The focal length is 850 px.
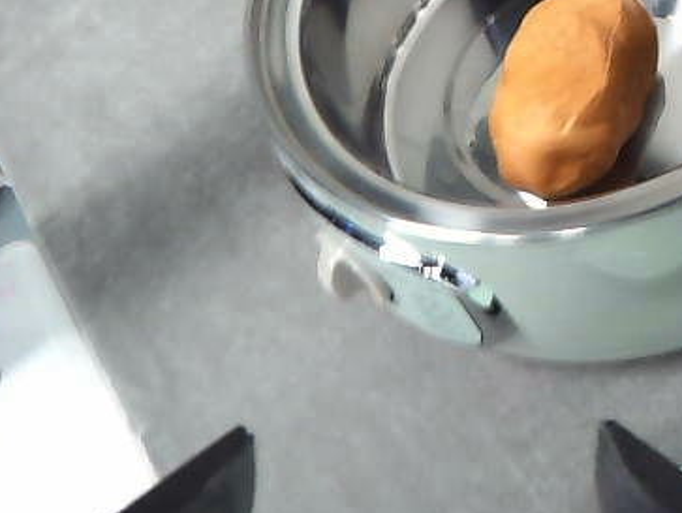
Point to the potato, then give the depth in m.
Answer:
(572, 89), 0.307 m

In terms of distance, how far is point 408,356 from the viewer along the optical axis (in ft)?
1.320

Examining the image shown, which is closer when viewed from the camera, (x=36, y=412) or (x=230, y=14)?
(x=36, y=412)

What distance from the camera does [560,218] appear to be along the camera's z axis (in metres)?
0.251

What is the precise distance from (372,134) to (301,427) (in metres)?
0.143

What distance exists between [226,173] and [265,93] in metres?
0.177

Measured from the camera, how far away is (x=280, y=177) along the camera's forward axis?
47.9 centimetres

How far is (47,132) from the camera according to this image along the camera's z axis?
574mm

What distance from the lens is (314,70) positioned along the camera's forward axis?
1.151 feet

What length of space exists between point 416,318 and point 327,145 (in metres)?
0.076

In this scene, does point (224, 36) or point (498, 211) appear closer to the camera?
point (498, 211)

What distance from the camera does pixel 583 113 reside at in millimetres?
306

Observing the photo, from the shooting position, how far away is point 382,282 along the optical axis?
0.317m

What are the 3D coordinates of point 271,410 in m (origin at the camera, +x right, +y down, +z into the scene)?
(-0.034, 0.075, 0.421)

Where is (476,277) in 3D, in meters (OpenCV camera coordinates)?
(0.045, 0.007, 0.282)

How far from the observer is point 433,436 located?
38.1 centimetres

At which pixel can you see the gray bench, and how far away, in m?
[179, 139], 0.523 m

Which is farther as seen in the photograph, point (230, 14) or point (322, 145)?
point (230, 14)

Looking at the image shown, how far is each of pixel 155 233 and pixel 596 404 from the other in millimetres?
270
